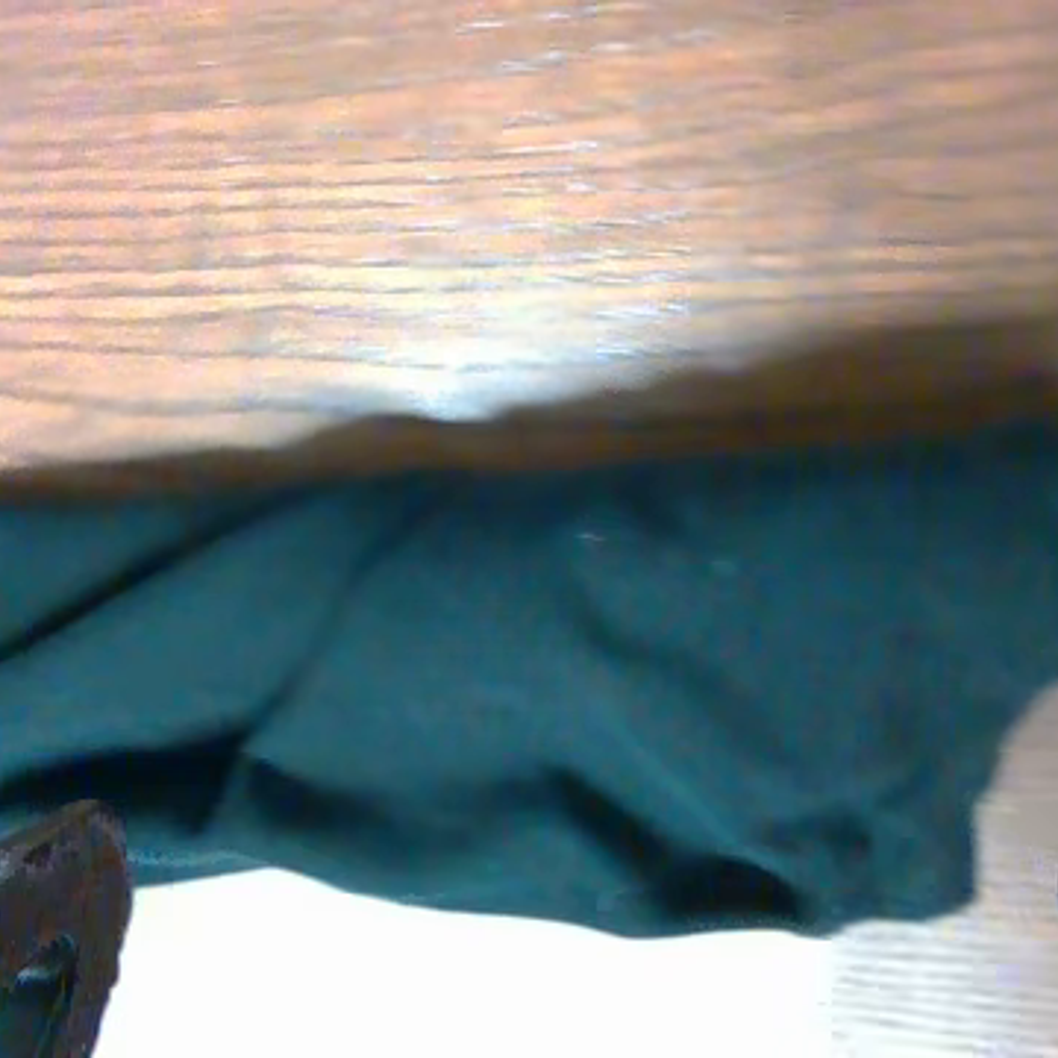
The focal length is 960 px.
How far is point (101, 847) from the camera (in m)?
0.093
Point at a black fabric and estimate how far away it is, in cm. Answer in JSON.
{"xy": [612, 700], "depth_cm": 21.5}
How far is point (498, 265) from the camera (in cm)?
23.1
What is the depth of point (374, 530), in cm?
22.6
